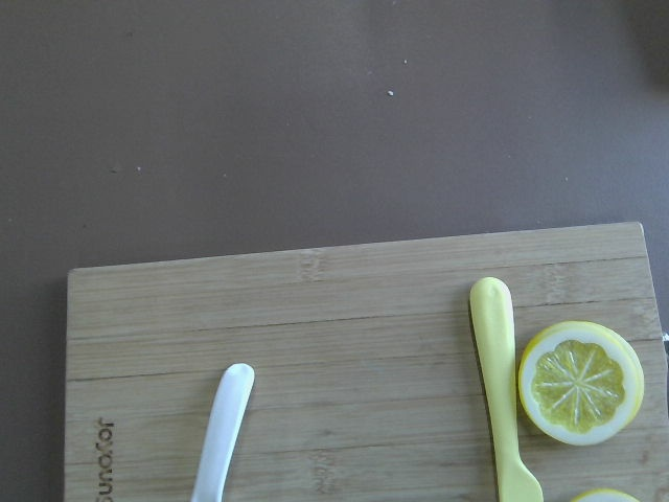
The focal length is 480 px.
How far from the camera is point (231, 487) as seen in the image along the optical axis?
0.26 meters

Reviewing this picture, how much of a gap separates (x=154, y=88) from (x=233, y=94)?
54 millimetres

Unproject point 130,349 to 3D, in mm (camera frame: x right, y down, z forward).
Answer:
(-116, 57, 273)

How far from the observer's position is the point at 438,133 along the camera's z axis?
303mm

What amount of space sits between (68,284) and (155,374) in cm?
7.5

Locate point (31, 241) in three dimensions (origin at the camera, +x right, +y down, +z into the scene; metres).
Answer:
(-0.191, -0.005, 0.304)

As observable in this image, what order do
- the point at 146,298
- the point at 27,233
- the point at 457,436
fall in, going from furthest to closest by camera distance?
the point at 27,233
the point at 146,298
the point at 457,436

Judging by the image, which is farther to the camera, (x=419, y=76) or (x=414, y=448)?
(x=419, y=76)

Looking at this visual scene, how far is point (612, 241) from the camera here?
269mm

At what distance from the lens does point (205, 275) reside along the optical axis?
278 millimetres

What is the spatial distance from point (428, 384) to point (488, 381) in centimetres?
3.2

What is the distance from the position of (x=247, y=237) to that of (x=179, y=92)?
10.9 cm

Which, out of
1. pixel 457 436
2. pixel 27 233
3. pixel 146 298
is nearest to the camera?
pixel 457 436

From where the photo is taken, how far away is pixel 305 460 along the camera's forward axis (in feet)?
0.85

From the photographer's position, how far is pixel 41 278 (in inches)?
11.77

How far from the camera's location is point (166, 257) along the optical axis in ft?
0.98

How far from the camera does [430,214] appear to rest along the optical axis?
29.4 centimetres

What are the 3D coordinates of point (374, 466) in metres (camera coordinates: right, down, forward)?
(0.021, 0.115, 0.256)

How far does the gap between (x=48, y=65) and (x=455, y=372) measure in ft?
1.07

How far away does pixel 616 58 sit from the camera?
0.30 m

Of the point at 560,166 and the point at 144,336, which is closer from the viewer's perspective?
the point at 144,336

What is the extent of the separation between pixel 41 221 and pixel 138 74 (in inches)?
4.48
